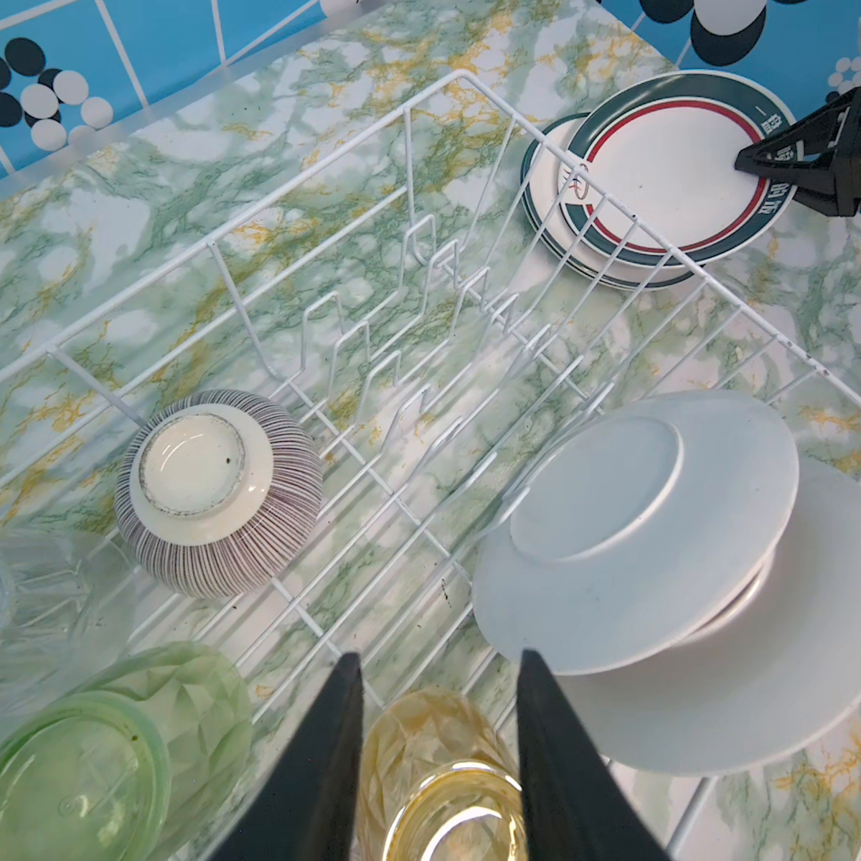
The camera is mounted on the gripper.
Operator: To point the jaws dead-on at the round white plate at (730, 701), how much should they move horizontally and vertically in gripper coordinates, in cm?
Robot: right: 11.4cm / down: 9.3cm
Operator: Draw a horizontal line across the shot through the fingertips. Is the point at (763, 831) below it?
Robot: yes
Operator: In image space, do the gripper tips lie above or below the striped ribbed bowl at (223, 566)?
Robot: below
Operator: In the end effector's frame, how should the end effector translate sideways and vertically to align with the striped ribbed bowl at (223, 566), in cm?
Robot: left: 10.8cm / down: 9.5cm
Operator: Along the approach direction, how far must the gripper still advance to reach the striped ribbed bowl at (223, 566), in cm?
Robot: 12.5cm
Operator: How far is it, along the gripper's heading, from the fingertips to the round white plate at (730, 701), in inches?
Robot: 2.1in
